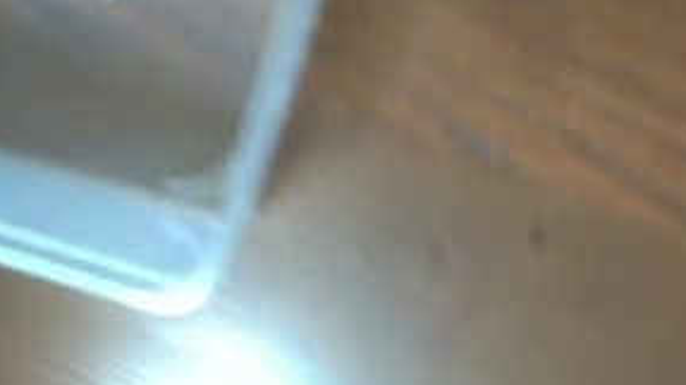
From where the picture was taken, the spot at pixel (376, 170) is about 31 centimeters away.
Measured in 3D, the distance from the spot at pixel (591, 99) to the spot at pixel (156, 108) is 17 centimeters.
In this image, the depth of the spot at pixel (591, 99) is roughly 30 centimeters.
